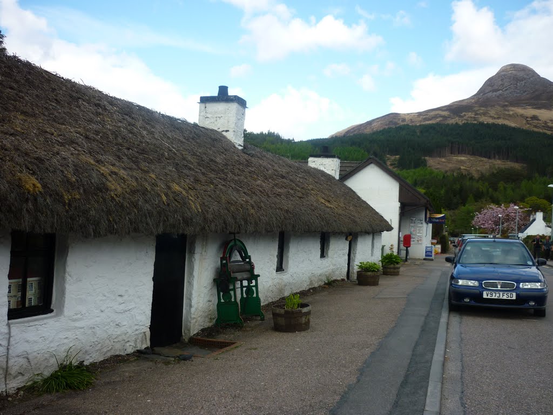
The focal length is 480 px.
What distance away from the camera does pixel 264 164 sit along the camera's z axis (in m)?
14.0

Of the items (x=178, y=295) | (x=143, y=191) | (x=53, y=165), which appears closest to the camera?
(x=53, y=165)

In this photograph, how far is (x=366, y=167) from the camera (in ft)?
93.2

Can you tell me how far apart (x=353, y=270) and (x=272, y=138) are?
41.2 meters

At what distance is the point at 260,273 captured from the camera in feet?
35.0

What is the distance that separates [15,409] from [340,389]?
11.1ft

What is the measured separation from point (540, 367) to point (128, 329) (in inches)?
226

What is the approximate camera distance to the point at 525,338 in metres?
8.32

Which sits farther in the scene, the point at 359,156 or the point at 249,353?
the point at 359,156

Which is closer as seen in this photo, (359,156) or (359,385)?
(359,385)

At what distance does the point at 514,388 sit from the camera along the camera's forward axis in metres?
5.66

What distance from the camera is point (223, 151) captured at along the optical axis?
12133 millimetres

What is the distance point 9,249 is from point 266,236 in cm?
628

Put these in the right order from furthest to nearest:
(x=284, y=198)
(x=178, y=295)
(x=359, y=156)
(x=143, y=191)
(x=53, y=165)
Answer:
(x=359, y=156), (x=284, y=198), (x=178, y=295), (x=143, y=191), (x=53, y=165)

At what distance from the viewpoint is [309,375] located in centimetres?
601

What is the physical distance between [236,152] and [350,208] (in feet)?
20.0

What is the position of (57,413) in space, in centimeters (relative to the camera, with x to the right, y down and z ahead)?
(-211, 198, 465)

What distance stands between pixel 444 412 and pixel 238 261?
16.6 feet

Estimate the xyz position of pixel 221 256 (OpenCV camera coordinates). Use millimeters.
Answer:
(-984, 887, 8664)

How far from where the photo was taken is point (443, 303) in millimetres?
12188

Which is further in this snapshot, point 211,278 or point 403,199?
point 403,199

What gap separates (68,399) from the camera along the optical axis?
199 inches

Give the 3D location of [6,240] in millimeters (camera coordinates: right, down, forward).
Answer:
(-2815, 347, 5035)
